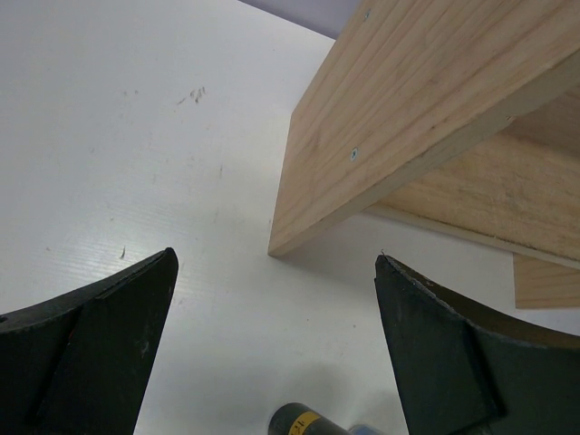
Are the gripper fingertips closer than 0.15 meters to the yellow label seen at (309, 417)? no
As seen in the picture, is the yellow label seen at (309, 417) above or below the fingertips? below
